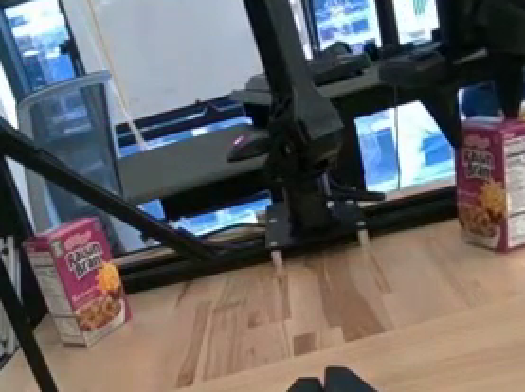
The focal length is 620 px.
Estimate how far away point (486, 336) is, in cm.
39.1
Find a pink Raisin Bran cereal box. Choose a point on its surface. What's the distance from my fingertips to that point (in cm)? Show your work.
Where the fingertips would meet: at (326, 391), depth ≈ 10.9 cm
Pink Raisin Bran cereal box: at (74, 267), depth ≈ 64.3 cm
Forward = object depth − fingertip depth = 64.3 − 10.9 = 53.4 cm
Right of the fingertips ≈ -21.2 cm
Down from the fingertips ≈ -3.8 cm
Distance = √(forward² + right² + down²) = √(53.4² + (-21.2)² + (-3.8)²) = 57.6 cm
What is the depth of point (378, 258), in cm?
68.3
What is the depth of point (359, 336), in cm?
52.6
